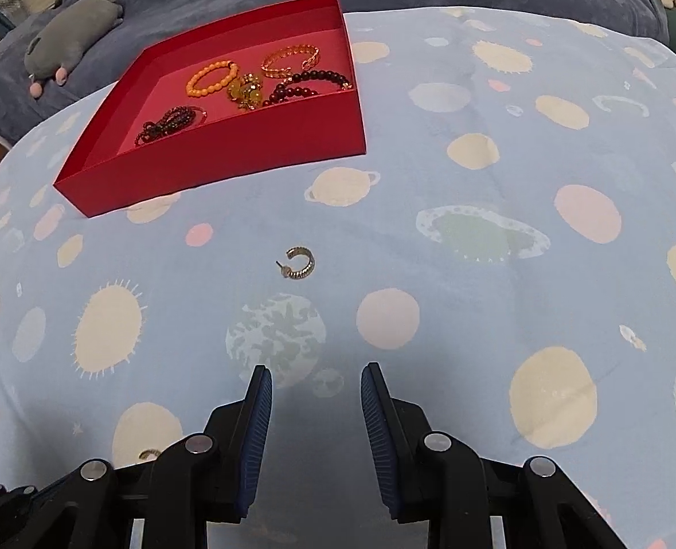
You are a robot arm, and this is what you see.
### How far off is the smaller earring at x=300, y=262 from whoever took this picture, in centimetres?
Roughly 18.8 cm

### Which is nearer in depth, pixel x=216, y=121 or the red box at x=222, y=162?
Pixel x=216, y=121

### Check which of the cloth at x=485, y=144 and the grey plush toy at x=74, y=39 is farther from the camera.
The grey plush toy

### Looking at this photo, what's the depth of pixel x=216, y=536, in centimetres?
Roughly 12.3 cm

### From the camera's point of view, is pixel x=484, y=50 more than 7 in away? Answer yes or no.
Yes

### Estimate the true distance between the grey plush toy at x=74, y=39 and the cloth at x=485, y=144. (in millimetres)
Roughly 1256 mm

